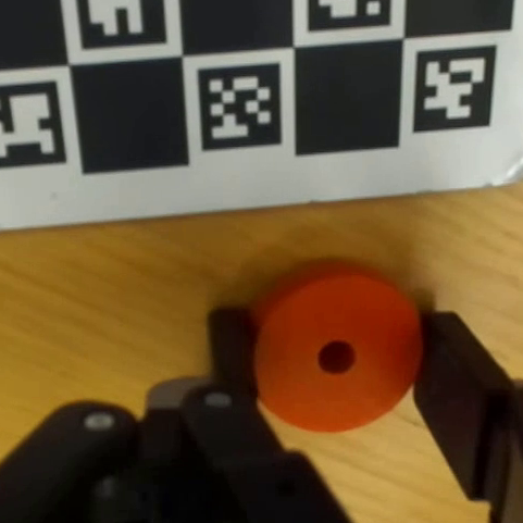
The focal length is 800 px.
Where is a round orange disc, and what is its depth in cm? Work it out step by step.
Position in the image: (337, 335)
Opposite edges: (333, 259), (343, 432)
Apparent span = √((343 − 333)² + (432 − 259)²) = 173 px
Physical span ≈ 3.7 cm
Distance = focal length × physical span ÷ apparent span = 800 × 3.7 ÷ 173 = 17.1 cm
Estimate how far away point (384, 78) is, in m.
0.146
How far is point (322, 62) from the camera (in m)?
0.144
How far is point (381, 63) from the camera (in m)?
0.145
